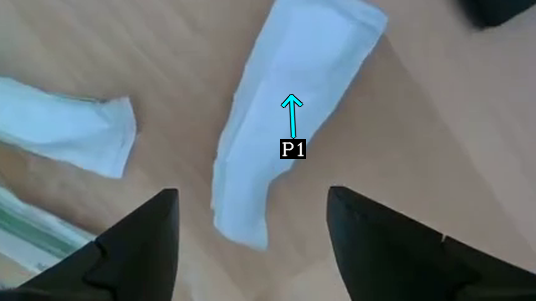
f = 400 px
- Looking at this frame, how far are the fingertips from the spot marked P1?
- 3.7 centimetres from the fingertips.
